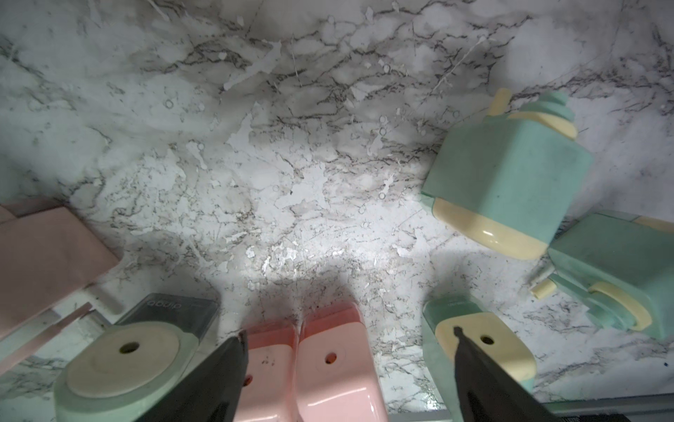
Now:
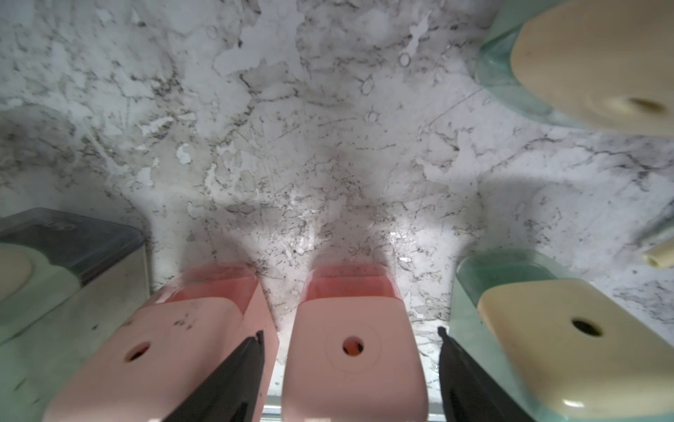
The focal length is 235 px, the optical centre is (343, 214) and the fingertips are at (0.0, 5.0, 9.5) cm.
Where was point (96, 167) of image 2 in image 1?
[192, 263]
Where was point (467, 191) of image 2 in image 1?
[424, 261]
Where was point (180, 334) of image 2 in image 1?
[268, 369]
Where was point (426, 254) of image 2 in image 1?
[403, 301]
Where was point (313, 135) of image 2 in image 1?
[331, 236]
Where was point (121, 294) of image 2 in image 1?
[209, 347]
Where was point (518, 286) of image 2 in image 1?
[456, 319]
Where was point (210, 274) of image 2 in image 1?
[260, 328]
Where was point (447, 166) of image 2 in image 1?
[410, 247]
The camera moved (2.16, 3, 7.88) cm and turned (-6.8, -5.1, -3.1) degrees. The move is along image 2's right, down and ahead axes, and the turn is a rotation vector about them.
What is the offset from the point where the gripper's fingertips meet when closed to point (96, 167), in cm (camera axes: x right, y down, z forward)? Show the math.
Match in image 1: (192, 263)
Lens distortion: small
Without the rotation = (192, 263) rotated by (6.8, 5.1, 3.1) degrees = (220, 226)
Disparity in x = 220 - 96 = 124 px
Pixels from centre = 220 - 343 = -123 px
Depth = (focal length × move right - pixels from centre × move ahead) / disparity = (235 × 2.16 - (-123) × 7.88) / 124 = (507.6 - (-969.24)) / 124 = 1476.84 / 124 = 11.9 cm
Right of the camera = (x - centre x) × depth / focal length = (96 - 343) × 11.9 / 235 = -12.5 cm
Down from the camera = (y - centre y) × depth / focal length = (167 - 214) × 11.9 / 235 = -2.4 cm
Offset = (right, down, depth) - fingertips = (-12.5, -2.4, 11.9) - (0.0, 5.0, 9.5) = (-12.5, -7.4, 2.4) cm
Between the fingers? no
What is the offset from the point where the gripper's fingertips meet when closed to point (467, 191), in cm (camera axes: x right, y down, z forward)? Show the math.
Match in image 1: (424, 261)
Lens distortion: small, but non-square pixels can throw off triangulation
Estimated depth ≈ 12.7 cm
Right of the camera = (x - centre x) × depth / focal length = (467 - 343) × 12.7 / 235 = 6.7 cm
Down from the camera = (y - centre y) × depth / focal length = (191 - 214) × 12.7 / 235 = -1.2 cm
Offset = (right, down, depth) - fingertips = (6.7, -1.2, 12.7) - (0.0, 5.0, 9.5) = (6.7, -6.2, 3.2) cm
Between the fingers? no
